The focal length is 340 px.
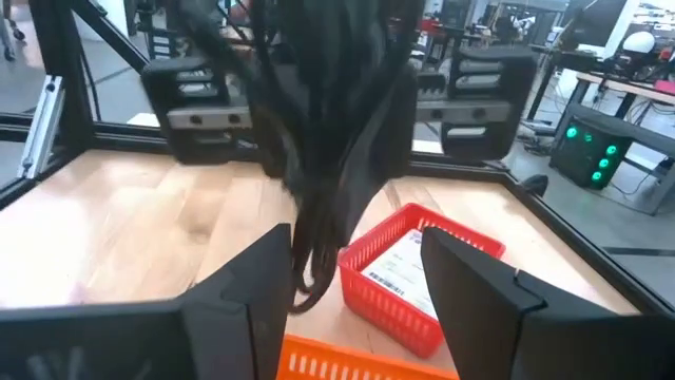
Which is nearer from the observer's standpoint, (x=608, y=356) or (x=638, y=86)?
(x=608, y=356)

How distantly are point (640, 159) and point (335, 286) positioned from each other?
385.8 cm

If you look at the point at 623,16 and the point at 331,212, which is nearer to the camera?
the point at 331,212

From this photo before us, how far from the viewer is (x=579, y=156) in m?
3.15

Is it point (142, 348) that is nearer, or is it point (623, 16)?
point (142, 348)

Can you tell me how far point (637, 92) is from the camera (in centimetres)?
306.7

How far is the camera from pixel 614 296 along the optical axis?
0.41m

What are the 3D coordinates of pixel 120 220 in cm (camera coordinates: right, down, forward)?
(-25.2, 3.5, 40.0)

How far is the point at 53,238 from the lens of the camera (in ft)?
1.17

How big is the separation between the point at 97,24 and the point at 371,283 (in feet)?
1.64

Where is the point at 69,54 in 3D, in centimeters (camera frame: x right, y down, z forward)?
(-37.8, -19.1, 48.2)

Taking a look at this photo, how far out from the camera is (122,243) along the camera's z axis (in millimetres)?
366

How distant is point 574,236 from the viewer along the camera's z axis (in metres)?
0.49

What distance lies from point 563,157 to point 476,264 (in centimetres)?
392.3

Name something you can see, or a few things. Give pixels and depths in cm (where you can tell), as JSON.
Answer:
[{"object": "white printed card", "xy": [406, 277], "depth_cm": 33.0}, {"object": "cable", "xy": [328, 158]}]

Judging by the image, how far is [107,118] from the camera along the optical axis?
0.59 metres

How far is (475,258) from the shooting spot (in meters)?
0.08

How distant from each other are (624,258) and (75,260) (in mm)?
2811
